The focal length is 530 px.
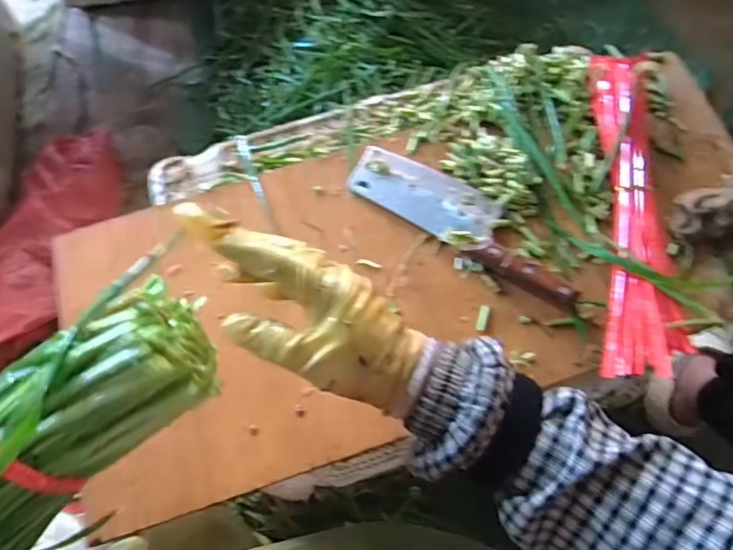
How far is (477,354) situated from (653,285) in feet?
0.932

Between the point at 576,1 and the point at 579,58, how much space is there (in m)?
0.741

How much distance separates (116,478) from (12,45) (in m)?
1.193

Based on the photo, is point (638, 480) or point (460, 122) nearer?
point (638, 480)

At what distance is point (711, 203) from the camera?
51.0 cm

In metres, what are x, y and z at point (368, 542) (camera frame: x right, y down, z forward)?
(0.002, 0.264, 0.507)

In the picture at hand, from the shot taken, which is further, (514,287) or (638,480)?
(514,287)

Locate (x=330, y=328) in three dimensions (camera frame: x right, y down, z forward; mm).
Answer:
(-20, 31, 306)

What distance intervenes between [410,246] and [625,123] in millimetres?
266

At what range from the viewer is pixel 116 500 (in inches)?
19.64

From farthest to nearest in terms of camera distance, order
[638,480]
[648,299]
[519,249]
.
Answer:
[519,249], [648,299], [638,480]

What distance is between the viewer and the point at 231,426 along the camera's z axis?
0.509 m

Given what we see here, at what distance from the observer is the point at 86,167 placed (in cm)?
109.9

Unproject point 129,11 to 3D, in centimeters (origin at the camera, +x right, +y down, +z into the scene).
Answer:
(-54.3, -60.5, 131.0)

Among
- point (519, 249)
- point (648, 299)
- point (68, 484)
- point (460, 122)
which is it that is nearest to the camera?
point (68, 484)

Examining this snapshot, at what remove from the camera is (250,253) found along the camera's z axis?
31.7cm

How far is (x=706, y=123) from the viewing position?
588 mm

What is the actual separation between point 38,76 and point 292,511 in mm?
1090

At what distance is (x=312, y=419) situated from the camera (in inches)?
20.15

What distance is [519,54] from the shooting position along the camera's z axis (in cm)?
64.7

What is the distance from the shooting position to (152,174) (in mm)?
672

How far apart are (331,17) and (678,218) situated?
2.448 feet

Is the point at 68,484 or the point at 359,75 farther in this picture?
the point at 359,75
